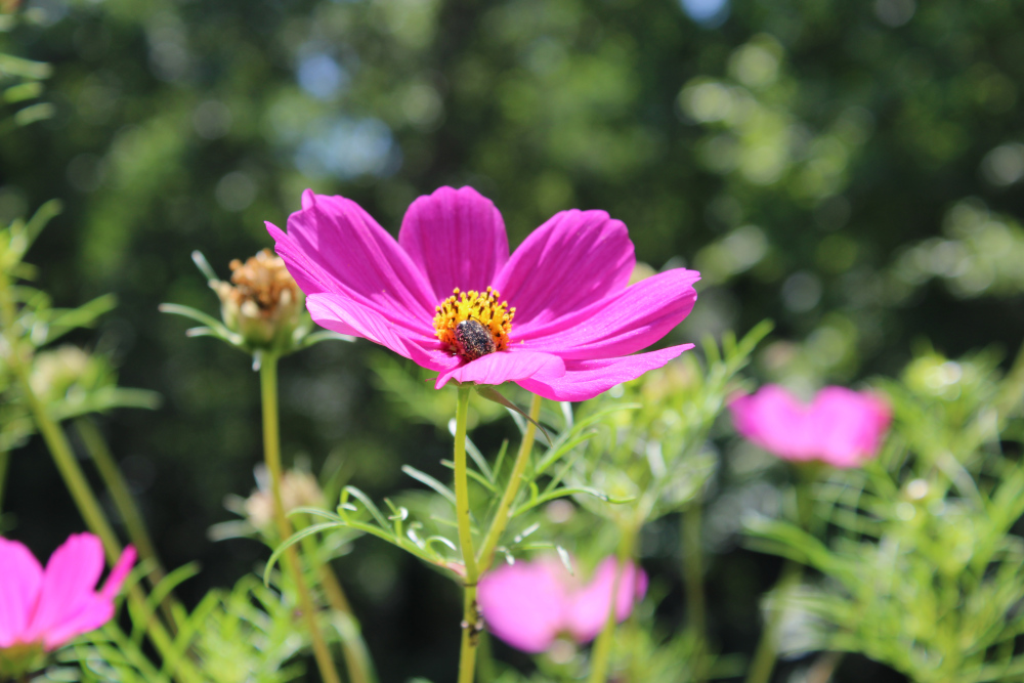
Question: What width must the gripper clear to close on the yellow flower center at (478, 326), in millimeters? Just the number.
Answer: 13

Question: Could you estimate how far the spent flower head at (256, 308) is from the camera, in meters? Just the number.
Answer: 0.196

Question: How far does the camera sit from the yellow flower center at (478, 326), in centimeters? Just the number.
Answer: 18.8

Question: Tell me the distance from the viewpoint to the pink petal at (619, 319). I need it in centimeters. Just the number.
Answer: 18.0

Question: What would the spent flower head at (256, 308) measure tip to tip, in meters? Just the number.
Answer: 0.034

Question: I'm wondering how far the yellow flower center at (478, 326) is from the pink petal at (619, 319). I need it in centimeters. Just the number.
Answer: 2.5

